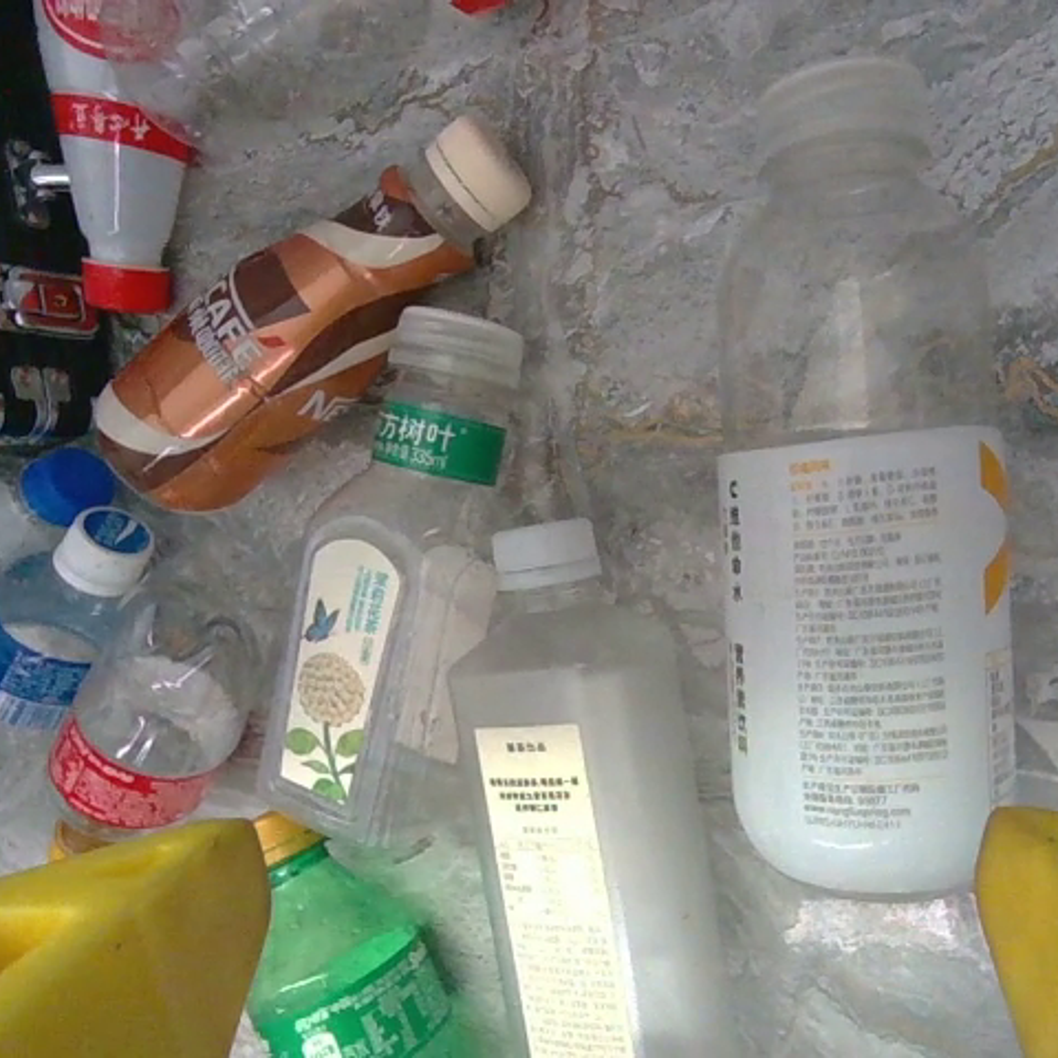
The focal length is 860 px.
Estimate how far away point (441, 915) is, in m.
0.33
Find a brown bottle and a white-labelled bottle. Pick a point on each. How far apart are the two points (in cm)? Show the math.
Brown bottle: pixel (270, 331), depth ~ 26.3 cm
White-labelled bottle: pixel (567, 816), depth ~ 22.7 cm
Offset across the image ~ 16.6 cm
Depth offset = 26.3 - 22.7 = 3.6 cm
Distance = sqrt(offset across the image**2 + depth offset**2) = sqrt(16.6**2 + 3.6**2) = 17.0 cm
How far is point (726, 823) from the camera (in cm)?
26.9
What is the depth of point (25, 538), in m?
0.36
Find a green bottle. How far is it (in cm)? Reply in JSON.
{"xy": [347, 981], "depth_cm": 28.5}
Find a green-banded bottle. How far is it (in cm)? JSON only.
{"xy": [380, 640], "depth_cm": 24.7}
